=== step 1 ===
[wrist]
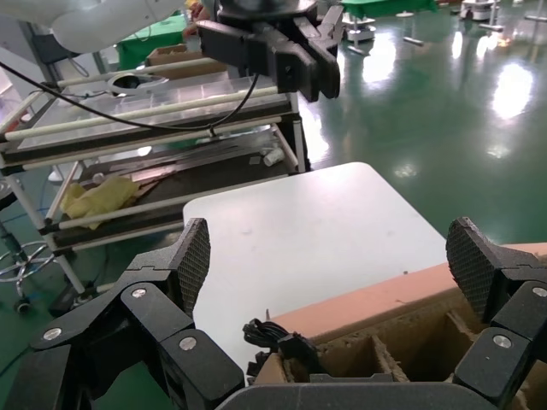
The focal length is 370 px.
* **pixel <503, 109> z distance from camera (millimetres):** 3243
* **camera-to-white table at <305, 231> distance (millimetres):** 935
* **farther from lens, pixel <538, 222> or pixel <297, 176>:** pixel <538, 222>
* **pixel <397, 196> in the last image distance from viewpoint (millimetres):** 1000
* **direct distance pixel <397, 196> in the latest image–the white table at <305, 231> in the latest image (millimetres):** 280
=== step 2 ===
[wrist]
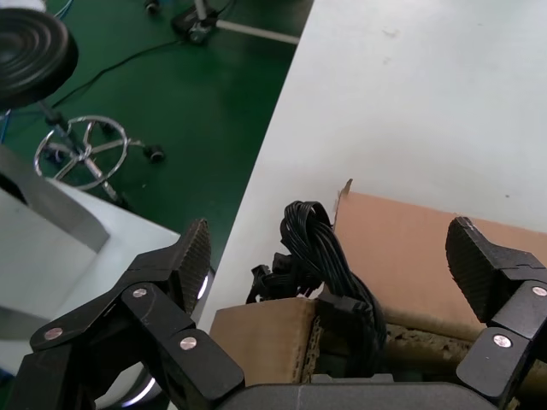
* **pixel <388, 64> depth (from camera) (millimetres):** 619
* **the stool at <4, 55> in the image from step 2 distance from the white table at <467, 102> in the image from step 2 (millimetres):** 1050
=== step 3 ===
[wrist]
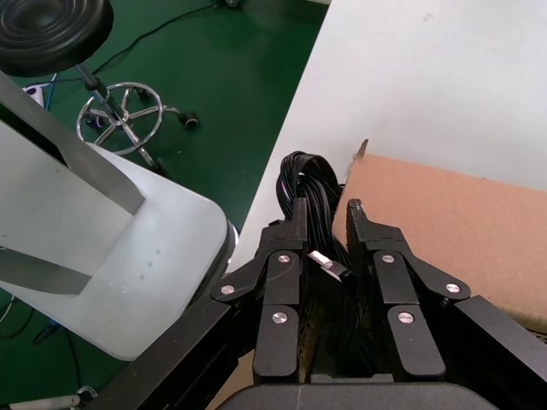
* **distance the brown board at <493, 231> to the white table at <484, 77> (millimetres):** 405
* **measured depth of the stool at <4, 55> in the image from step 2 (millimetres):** 953
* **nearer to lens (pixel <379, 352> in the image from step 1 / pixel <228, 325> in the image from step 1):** pixel <379, 352> in the image from step 1
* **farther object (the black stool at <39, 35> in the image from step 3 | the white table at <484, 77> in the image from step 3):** black stool
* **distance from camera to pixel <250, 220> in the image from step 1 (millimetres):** 1000
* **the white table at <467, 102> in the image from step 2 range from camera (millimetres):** 576
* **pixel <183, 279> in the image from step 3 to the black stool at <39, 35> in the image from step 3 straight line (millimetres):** 691
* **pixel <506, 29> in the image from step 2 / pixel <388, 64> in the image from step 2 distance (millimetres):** 244
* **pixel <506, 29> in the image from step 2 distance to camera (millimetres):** 645
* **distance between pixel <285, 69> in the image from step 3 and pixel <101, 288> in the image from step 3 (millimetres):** 1099
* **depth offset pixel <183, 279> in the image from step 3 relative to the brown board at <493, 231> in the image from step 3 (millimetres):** 799
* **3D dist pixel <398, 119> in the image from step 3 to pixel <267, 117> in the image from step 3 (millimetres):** 1048
